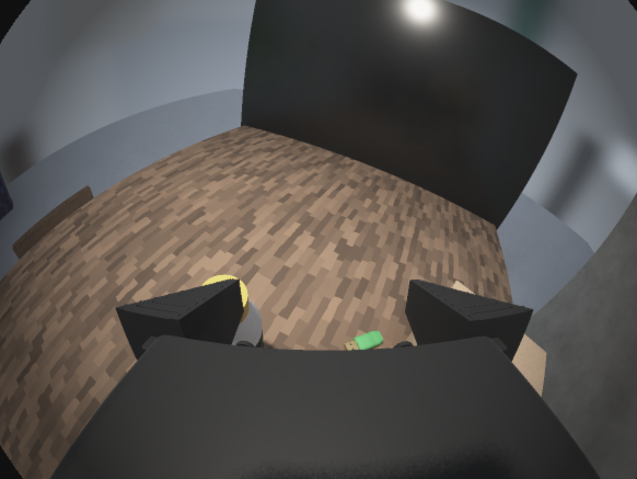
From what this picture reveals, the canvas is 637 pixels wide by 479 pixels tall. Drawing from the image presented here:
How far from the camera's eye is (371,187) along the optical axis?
47.3 cm

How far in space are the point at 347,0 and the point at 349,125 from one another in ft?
1.025

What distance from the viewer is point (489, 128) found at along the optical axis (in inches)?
14.77

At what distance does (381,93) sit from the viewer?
445mm

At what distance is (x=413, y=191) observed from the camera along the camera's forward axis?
0.504 meters

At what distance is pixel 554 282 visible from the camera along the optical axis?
59.90 inches

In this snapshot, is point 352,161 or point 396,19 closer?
point 396,19

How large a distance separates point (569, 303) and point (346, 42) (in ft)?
2.972

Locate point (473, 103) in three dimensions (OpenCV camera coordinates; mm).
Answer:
(313, -282, 364)

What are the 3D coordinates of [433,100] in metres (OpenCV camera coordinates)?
(0.237, -0.293, 0.402)

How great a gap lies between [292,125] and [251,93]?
0.164m

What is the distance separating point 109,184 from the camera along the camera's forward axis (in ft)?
4.733

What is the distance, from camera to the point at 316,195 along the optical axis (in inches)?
16.30

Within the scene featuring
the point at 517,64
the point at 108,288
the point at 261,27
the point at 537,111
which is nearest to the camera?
the point at 108,288

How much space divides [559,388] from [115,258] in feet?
3.106

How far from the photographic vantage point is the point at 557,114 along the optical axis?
268 millimetres

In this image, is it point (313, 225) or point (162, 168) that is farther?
point (162, 168)

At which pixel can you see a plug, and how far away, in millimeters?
[365, 341], 222 millimeters
